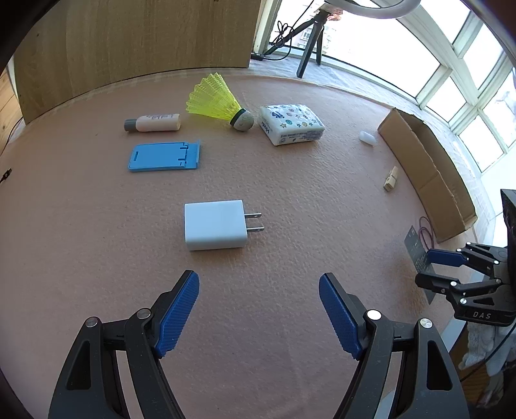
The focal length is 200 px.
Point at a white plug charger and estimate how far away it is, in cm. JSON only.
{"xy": [212, 224], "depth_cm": 14.4}
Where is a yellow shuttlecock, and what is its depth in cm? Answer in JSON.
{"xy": [212, 99], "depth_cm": 19.1}
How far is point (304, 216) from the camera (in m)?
0.192
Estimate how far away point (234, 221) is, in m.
0.149
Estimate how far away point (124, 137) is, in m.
0.187
